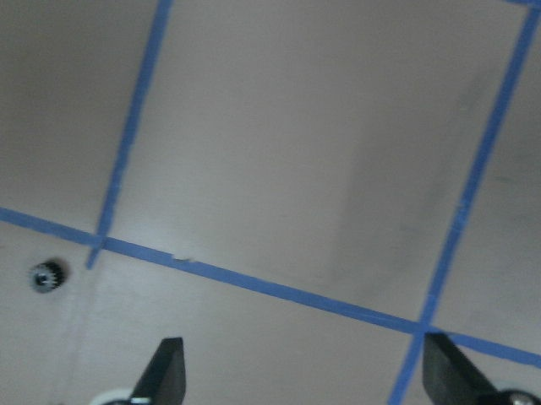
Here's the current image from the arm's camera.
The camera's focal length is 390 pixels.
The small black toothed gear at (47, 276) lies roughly 237 millimeters from the fingertips.
